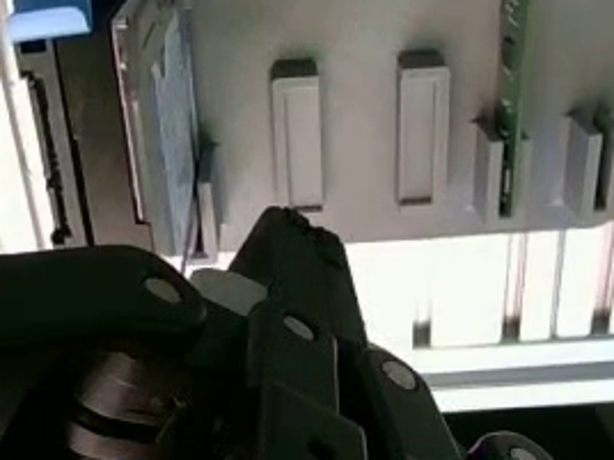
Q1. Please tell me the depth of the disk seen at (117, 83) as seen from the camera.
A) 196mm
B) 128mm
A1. A) 196mm

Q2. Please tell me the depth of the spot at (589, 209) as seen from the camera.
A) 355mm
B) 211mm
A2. A) 355mm

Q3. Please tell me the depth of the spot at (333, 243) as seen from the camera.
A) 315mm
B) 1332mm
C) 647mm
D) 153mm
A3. D) 153mm

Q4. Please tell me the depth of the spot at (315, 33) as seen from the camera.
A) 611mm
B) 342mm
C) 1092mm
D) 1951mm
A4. B) 342mm

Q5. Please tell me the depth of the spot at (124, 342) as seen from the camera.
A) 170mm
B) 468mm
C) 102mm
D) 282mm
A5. C) 102mm

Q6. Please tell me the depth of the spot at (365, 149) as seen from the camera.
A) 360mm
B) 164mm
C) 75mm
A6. A) 360mm

